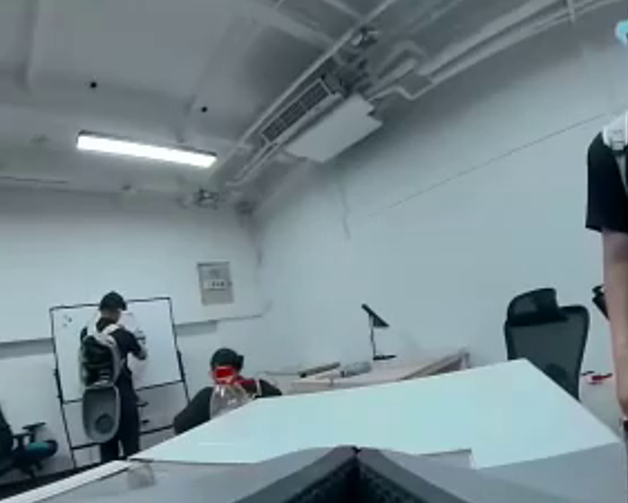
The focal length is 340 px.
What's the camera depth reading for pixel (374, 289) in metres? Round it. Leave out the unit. 3.2
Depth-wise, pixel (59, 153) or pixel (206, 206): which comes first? pixel (59, 153)
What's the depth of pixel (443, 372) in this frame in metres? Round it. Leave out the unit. 2.2
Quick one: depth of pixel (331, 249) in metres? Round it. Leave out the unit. 3.6
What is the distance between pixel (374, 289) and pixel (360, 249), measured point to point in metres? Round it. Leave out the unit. 0.4
